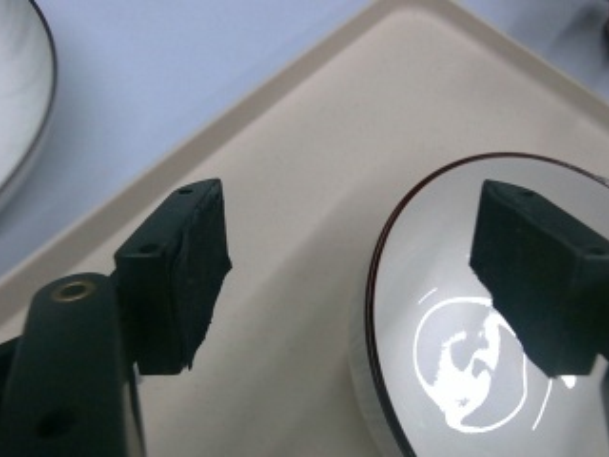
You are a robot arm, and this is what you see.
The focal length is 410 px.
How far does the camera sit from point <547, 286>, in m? 0.078
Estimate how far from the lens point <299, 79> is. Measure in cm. 21.3
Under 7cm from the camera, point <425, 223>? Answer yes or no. no
